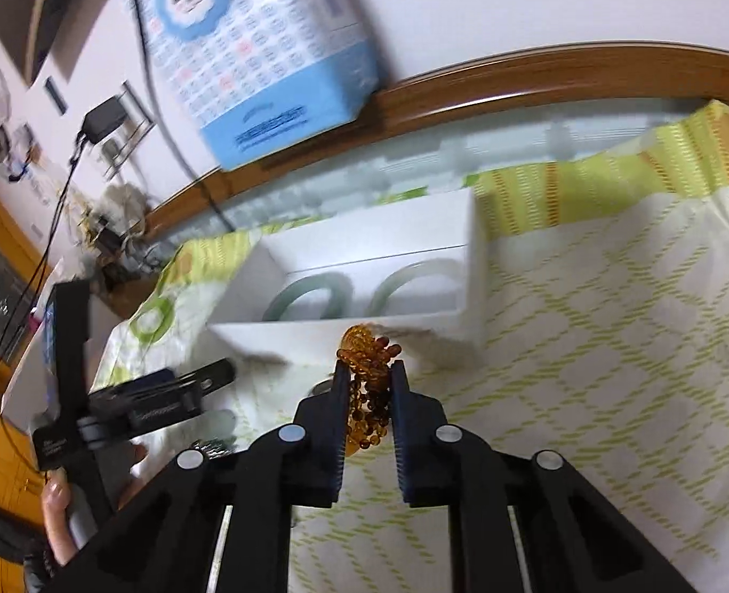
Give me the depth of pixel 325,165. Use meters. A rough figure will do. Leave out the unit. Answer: 0.33
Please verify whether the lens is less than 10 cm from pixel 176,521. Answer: Yes
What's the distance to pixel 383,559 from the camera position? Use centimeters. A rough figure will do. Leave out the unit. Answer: 11
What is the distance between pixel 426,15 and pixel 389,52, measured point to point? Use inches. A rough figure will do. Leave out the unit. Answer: 2
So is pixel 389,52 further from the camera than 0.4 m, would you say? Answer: No
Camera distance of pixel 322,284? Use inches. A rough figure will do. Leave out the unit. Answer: 10
